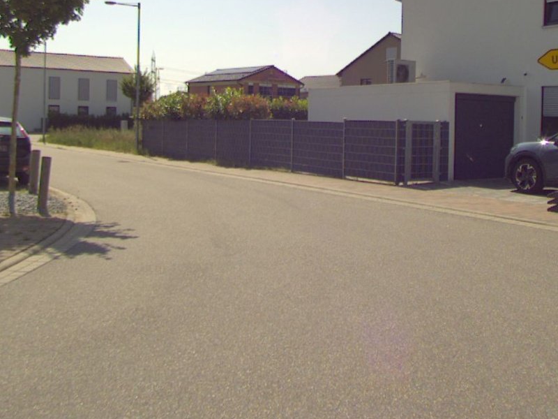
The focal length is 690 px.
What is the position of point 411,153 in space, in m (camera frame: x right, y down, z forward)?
(3.12, -1.29, 16.20)

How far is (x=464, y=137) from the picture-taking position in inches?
687

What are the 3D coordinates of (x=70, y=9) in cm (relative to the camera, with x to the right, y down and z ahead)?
(-377, -348, 1231)

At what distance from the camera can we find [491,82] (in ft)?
57.7

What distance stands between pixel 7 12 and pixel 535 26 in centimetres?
1321

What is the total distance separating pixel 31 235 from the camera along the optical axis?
29.9 feet

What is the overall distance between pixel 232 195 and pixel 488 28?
32.4 ft

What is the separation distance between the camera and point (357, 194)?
46.6ft

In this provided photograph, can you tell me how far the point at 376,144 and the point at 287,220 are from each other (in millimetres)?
6630

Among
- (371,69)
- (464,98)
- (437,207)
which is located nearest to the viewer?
(437,207)

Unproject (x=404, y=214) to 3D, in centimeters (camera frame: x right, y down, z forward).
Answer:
(203, 7, 1122)

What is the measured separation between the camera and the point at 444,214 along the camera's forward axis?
11376mm

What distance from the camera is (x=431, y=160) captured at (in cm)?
1662

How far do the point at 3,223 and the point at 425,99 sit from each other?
11.1m

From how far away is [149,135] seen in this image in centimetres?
2984

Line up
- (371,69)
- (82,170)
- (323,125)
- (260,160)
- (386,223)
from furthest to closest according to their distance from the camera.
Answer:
1. (371,69)
2. (260,160)
3. (82,170)
4. (323,125)
5. (386,223)

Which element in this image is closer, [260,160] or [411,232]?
[411,232]

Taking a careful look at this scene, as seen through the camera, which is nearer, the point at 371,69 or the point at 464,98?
the point at 464,98

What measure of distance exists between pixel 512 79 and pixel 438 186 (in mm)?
5526

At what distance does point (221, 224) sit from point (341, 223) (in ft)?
5.88

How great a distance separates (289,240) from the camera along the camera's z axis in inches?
354

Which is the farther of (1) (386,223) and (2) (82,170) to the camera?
(2) (82,170)

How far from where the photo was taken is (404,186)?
15361mm
